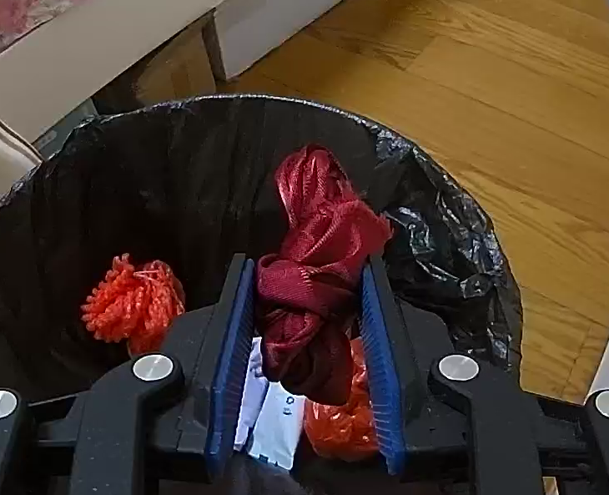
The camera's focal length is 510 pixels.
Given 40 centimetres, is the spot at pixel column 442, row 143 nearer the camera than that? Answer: No
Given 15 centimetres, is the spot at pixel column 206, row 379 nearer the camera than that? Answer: Yes
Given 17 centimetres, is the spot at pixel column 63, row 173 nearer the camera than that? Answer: No
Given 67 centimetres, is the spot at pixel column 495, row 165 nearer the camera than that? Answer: No
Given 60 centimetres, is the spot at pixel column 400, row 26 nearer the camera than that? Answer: No
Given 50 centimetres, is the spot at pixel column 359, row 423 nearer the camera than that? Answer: Yes
